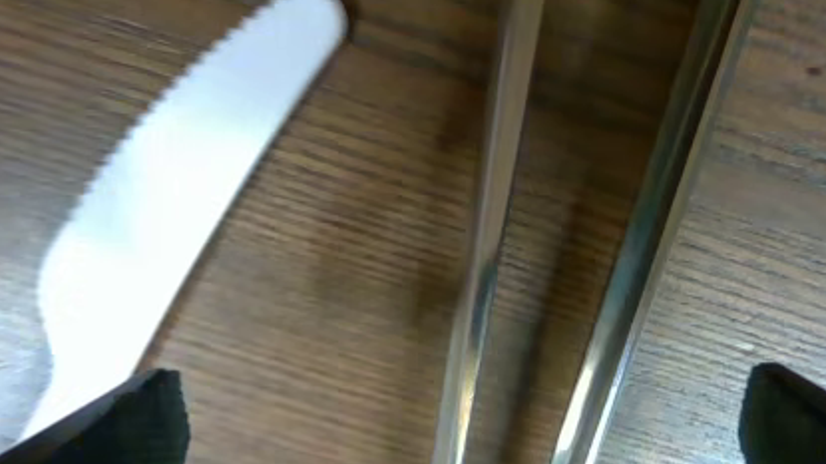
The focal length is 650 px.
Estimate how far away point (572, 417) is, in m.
0.12
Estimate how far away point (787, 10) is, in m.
0.10
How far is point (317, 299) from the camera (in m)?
0.12
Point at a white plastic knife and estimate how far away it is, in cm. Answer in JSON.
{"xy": [132, 239], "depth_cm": 11.2}
